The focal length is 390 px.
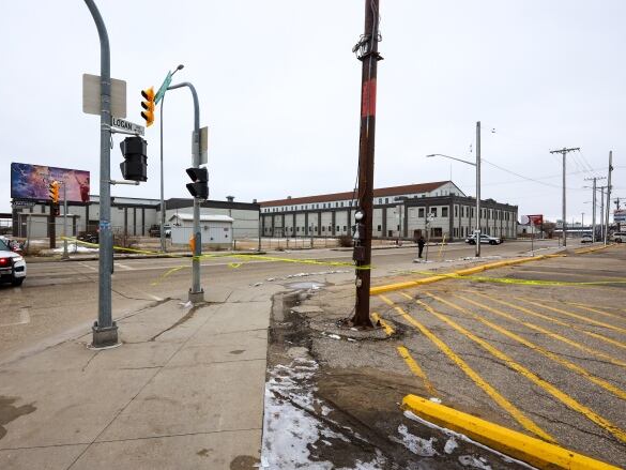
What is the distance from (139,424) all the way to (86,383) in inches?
49.6

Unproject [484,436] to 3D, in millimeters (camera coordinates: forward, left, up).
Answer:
(3089, -1273, -1517)

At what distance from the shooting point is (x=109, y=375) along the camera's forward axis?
13.7 ft

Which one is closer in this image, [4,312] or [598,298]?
[4,312]

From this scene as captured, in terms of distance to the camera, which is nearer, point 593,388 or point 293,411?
point 293,411

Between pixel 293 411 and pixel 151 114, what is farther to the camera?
pixel 151 114

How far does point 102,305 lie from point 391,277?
9678mm

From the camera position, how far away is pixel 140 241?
41514mm

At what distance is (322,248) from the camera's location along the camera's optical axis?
36.5 meters

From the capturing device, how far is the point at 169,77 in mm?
8924

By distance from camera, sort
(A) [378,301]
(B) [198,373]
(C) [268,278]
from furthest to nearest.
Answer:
(C) [268,278] → (A) [378,301] → (B) [198,373]

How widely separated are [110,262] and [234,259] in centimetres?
1648

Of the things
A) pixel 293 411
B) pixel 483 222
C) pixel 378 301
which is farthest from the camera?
pixel 483 222

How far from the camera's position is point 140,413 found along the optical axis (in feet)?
10.8

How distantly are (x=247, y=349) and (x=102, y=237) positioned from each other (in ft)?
8.41

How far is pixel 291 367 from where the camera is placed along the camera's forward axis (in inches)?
181

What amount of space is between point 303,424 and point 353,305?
17.3 feet

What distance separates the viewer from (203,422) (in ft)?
10.5

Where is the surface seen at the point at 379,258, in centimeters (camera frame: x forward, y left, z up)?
(2505, -406, -148)

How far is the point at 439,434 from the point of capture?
3194 millimetres

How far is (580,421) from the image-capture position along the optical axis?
3.56m

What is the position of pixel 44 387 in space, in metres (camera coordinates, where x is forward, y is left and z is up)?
(3.79, 2.80, -1.58)

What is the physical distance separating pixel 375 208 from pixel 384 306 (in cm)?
7347
